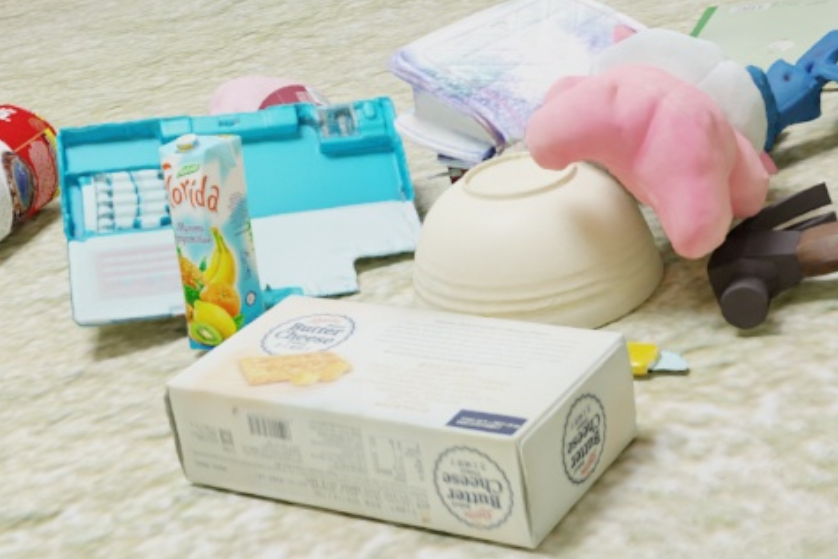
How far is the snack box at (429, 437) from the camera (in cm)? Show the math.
Edges: (167, 389), (631, 443)
True span ≈ 22.6 cm
Span in the image = sqrt((631 - 167)^2 + (443 - 389)^2) = 467 px
Focal length ≈ 1620 px
Distance = focal length * true span / span in the image = 1620 * 22.6 / 467 = 78.4 cm
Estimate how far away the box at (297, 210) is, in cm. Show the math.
Edges: (63, 228), (414, 189)
True span ≈ 23.0 cm
Span in the image = sqrt((414 - 63)^2 + (228 - 189)^2) = 353 px
Distance = focal length * true span / span in the image = 1620 * 23.0 / 353 = 105.6 cm
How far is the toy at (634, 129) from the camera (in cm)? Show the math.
Edges: (558, 80), (758, 211)
True span ≈ 13.9 cm
Span in the image = sqrt((758 - 558)^2 + (211 - 80)^2) = 239 px
Distance = focal length * true span / span in the image = 1620 * 13.9 / 239 = 94.2 cm
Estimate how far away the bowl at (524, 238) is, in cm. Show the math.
Edges: (413, 258), (662, 258)
True span ≈ 14.6 cm
Span in the image = 662 - 413 = 249 px
Distance = focal length * true span / span in the image = 1620 * 14.6 / 249 = 95.0 cm
